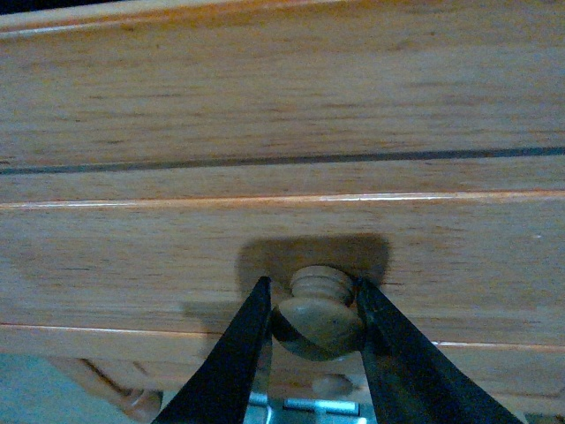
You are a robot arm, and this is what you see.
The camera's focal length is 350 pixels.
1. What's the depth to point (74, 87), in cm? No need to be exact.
It's roughly 7 centimetres from the lens.
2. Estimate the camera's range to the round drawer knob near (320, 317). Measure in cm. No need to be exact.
I'd say 8 centimetres.
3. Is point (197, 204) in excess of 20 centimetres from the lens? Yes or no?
no
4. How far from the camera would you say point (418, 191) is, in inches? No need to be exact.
Close to 3 inches.
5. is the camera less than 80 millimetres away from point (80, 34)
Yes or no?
yes
